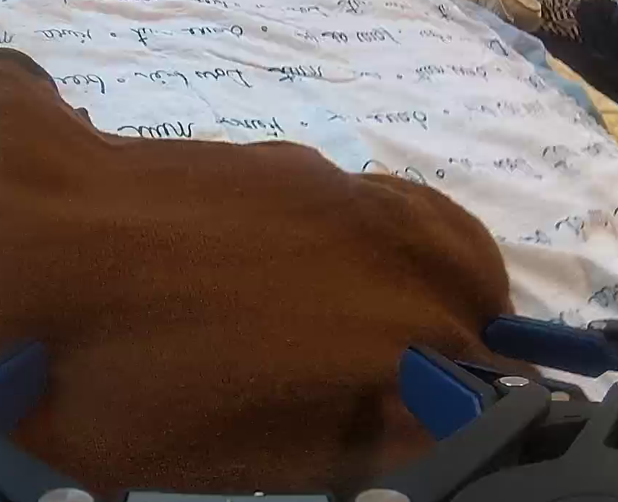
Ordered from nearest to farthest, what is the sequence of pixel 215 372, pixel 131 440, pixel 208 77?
pixel 131 440, pixel 215 372, pixel 208 77

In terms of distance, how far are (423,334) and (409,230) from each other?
0.165 ft

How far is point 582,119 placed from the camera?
492mm

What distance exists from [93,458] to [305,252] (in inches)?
4.09

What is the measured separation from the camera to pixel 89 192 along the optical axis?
0.180 m

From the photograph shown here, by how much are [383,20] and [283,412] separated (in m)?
0.454

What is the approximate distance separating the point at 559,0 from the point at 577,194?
816 millimetres

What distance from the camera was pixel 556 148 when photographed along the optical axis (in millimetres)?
379

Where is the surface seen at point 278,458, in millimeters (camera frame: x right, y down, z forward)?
(-7, 57, 140)

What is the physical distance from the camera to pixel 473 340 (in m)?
0.207

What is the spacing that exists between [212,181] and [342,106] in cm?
18.4

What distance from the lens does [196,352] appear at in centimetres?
14.9

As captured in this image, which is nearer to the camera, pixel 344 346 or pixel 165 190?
pixel 344 346

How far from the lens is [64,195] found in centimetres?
17.5

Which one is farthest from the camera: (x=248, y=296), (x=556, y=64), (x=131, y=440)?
(x=556, y=64)

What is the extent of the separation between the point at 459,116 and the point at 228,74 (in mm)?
173

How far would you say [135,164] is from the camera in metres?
0.202

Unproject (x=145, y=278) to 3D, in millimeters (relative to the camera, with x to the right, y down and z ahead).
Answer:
(-50, 9, 159)

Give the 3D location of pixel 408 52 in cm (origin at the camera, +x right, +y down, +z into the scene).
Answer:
(9.4, -17.7, 46.0)

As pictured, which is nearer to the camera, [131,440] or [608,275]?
[131,440]

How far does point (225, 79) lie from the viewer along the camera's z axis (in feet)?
1.159

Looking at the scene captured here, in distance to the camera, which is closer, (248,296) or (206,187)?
(248,296)

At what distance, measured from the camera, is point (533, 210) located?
1.057 ft
